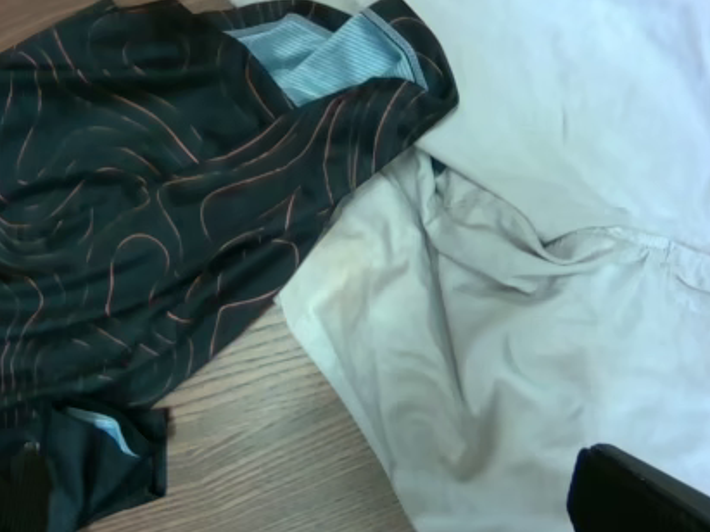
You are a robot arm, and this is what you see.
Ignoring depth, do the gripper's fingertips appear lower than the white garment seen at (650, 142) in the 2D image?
yes

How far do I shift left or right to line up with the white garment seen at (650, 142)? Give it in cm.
20 to the right

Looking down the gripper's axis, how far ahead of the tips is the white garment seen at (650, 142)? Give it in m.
0.25

